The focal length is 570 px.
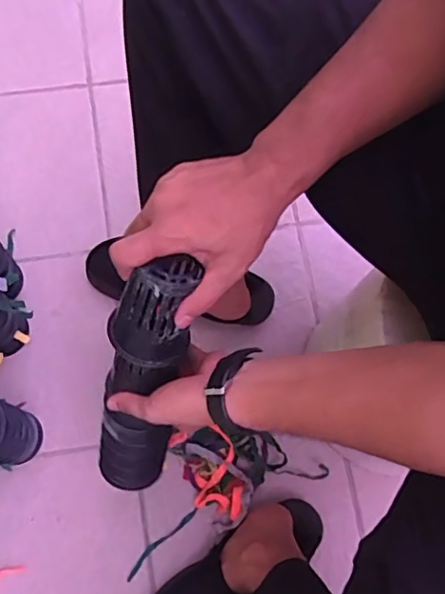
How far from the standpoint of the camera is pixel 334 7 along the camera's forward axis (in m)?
0.470

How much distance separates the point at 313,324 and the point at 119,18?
0.616 metres

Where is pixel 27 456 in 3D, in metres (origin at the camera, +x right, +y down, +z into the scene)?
(-0.274, 0.226, 0.779)

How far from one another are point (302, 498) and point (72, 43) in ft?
2.706

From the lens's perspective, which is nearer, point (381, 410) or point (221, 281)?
point (381, 410)

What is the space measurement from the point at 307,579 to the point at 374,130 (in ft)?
1.421

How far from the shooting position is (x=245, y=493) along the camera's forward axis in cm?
75.4

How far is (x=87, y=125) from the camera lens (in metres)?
0.949

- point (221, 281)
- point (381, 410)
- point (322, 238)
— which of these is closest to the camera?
point (381, 410)

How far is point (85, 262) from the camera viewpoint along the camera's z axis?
34.37 inches

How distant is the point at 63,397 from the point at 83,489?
0.135 metres

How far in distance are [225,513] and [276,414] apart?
387 mm

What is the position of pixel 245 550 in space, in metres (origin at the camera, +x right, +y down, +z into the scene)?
(0.027, 0.303, 0.663)

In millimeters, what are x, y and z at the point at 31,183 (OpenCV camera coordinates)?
(-304, -179, 911)

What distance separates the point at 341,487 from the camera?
2.665 ft

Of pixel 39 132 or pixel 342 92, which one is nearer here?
pixel 342 92

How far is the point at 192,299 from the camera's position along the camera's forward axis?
451 millimetres

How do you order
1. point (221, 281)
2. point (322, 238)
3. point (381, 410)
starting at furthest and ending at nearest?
point (322, 238) > point (221, 281) > point (381, 410)

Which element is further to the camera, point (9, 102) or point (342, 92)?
point (9, 102)

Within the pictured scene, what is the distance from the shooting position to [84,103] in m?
0.961

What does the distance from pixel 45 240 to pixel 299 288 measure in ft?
1.312

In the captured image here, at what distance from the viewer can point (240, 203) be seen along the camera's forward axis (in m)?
0.428

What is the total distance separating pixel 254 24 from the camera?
18.47 inches
